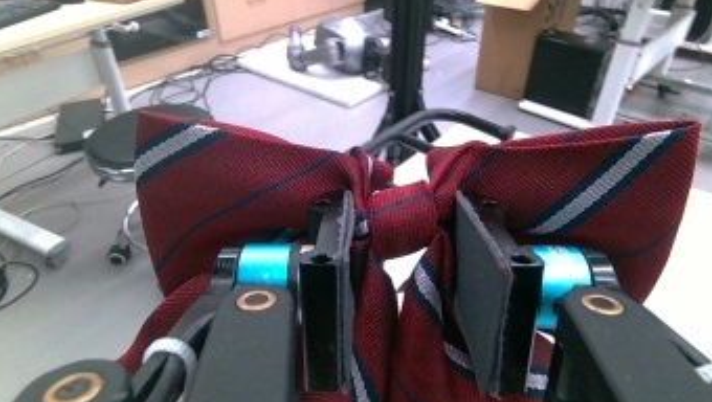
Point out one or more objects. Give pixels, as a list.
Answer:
- bow tie (229,181)

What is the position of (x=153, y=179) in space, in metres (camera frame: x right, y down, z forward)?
(-0.044, -0.005, 0.100)

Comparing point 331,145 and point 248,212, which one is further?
point 331,145

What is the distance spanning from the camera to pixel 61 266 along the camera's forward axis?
1.346 m

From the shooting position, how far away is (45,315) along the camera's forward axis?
120.0 cm

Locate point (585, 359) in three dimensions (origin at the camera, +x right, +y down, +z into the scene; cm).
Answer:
(3.1, 2.1, 6.0)

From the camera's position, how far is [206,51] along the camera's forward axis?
2.650 metres

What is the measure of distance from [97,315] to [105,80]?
35.64 inches

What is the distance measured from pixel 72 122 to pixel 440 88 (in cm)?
176.1

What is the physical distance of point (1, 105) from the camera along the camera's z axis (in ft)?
4.664

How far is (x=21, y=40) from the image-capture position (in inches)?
40.75

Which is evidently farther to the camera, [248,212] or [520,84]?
[520,84]

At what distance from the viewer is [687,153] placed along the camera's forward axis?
0.086 metres

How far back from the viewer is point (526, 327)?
0.071 metres

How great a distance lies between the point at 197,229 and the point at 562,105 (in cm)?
225.0

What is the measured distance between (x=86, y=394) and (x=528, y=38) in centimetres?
227.6

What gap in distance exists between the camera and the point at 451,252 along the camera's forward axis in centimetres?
9.6

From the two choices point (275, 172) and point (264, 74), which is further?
point (264, 74)
